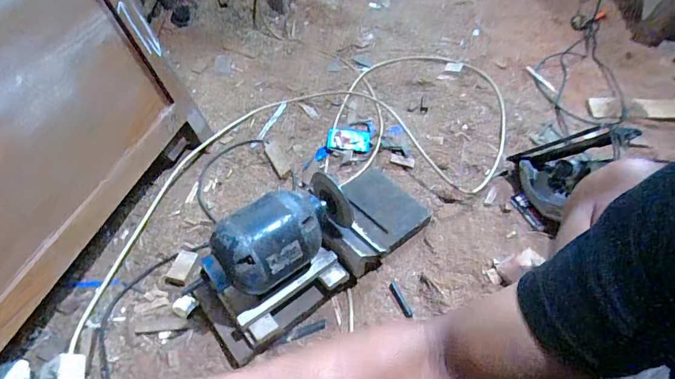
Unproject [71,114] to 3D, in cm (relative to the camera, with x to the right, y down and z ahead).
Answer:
(-51.5, -14.6, 76.6)

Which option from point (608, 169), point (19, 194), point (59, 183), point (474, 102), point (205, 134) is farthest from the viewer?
point (474, 102)

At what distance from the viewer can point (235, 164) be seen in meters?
1.02

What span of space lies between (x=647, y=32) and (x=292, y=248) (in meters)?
1.57

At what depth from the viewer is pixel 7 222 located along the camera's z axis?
64.5 centimetres

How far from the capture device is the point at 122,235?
87.5 cm

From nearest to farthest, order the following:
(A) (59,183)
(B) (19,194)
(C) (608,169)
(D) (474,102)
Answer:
(C) (608,169) < (B) (19,194) < (A) (59,183) < (D) (474,102)

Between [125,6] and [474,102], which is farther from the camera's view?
[474,102]

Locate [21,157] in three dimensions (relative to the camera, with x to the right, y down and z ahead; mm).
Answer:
(-540, -55, 674)

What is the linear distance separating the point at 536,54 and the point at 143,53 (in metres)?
1.30

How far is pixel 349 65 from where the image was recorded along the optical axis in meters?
1.34

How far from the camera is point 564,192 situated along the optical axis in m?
0.89

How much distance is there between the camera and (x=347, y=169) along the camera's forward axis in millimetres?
1020

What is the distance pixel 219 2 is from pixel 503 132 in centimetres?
124.6

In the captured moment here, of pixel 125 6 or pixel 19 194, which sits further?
pixel 125 6

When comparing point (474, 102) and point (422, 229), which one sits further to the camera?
point (474, 102)

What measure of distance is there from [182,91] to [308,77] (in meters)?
0.42

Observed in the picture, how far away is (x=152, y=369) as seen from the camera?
69.3cm

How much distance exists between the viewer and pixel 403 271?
2.733 ft

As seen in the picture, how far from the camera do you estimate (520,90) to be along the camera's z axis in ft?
4.19

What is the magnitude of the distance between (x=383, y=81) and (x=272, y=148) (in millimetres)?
484

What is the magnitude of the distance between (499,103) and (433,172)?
39.7cm

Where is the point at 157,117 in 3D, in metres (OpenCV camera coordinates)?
(-0.423, -0.169, 0.929)
